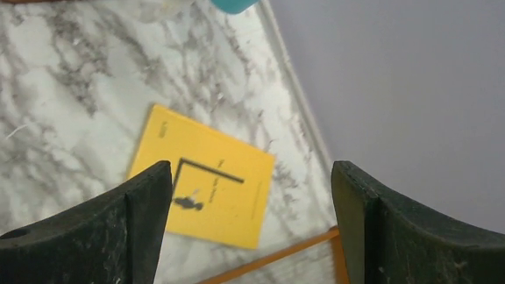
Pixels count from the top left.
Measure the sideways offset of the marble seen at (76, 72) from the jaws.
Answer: 8.4 inches to the left
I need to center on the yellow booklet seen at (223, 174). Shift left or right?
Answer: left
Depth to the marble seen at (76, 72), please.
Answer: 15.7 inches
